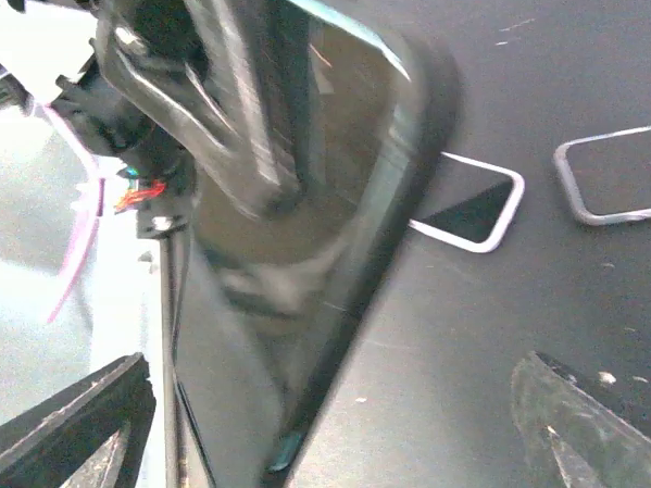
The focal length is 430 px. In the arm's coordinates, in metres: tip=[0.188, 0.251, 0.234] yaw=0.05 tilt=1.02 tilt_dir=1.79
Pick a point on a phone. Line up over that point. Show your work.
Phone: pixel (468, 208)
Going straight down, the gripper lands at: (332, 376)
Gap right in the picture ~ 0.057 m
Gap up in the picture ~ 0.179 m
Picture right, in the arm's axes = (cos(yaw), sin(yaw)) = (cos(0.05), sin(0.05)) = (0.999, 0.050)
Picture up, in the arm's axes = (-sin(yaw), cos(yaw)) = (-0.050, 0.999)
Move = gap right * picture right + gap up * picture up = 0.057 * (0.999, 0.050) + 0.179 * (-0.050, 0.999) = (0.048, 0.182) m
Target = tip + move = (0.188, 0.251) + (0.048, 0.182) = (0.236, 0.433) m
Length of the move = sqrt(0.048**2 + 0.182**2) = 0.188 m
Lined up to begin with (within 0.02 m)? 0.188 >= 0.02, so no
